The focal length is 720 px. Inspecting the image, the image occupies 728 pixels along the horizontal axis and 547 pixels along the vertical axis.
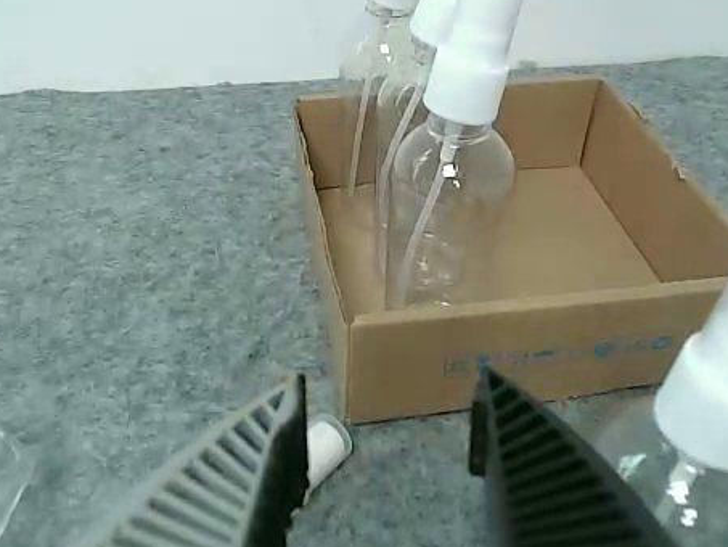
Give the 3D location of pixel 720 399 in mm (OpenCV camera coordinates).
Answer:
(67, 24, 134)

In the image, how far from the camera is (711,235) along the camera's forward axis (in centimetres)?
29.1

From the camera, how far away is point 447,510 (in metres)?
0.244

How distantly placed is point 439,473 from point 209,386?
0.096m

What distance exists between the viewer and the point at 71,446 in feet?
0.876

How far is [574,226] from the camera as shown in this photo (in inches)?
14.16

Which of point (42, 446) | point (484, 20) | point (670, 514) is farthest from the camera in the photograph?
point (42, 446)

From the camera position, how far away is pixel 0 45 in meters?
0.437

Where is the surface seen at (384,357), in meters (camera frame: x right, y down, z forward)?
(0.007, 0.029, 0.244)

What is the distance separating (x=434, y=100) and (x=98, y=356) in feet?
0.572

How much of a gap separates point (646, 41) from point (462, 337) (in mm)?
349

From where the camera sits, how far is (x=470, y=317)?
235mm

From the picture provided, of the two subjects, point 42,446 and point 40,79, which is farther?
point 40,79

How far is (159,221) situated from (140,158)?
6.0 cm

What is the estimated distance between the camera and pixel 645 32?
19.23 inches

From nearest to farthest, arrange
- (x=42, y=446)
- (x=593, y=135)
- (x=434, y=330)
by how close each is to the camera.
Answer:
1. (x=434, y=330)
2. (x=42, y=446)
3. (x=593, y=135)

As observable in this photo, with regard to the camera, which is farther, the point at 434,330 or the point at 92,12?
the point at 92,12

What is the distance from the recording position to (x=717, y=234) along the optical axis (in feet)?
0.944

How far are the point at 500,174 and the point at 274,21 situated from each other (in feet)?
0.862

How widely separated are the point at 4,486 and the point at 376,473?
128 mm

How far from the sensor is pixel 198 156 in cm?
40.9

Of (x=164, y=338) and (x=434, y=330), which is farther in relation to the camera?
(x=164, y=338)

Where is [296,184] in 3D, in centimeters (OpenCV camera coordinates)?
(-3.6, -4.8, 39.1)
